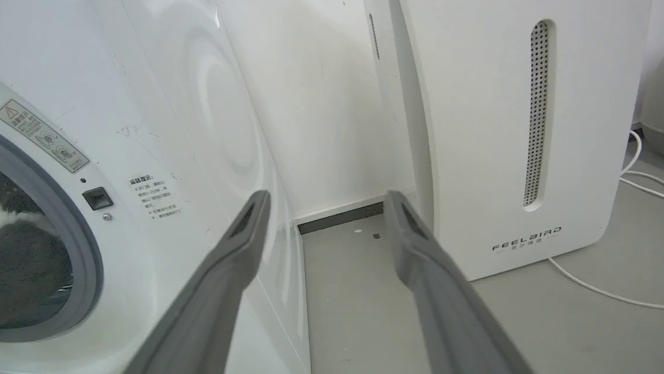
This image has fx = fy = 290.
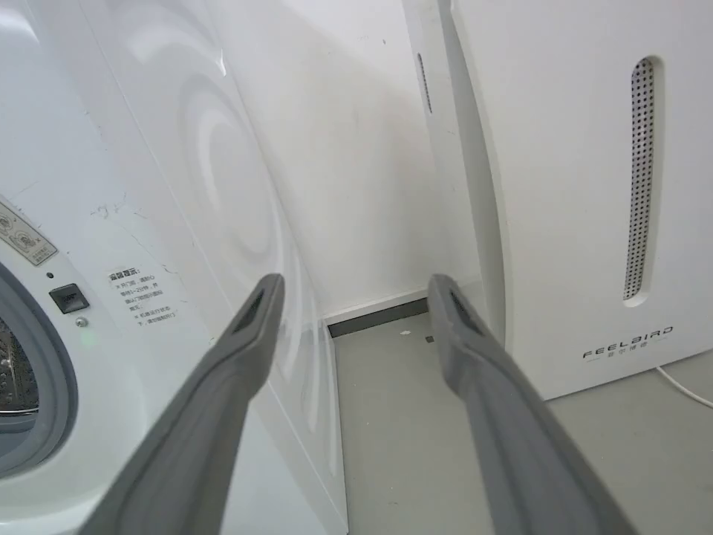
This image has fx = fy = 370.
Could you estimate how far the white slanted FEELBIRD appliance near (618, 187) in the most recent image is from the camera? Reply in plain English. Maybe 42.2 centimetres.
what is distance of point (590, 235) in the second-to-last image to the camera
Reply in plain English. Point (590, 235) in the second-to-last image sits about 60.4 centimetres away.
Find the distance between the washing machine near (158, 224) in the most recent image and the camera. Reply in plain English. Around 25.3 centimetres.
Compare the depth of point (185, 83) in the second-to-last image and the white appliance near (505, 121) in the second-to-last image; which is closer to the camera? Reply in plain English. It looks like point (185, 83) in the second-to-last image is nearer.
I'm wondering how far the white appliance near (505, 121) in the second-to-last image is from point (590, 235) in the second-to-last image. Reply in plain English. I'd say 37.8 centimetres.
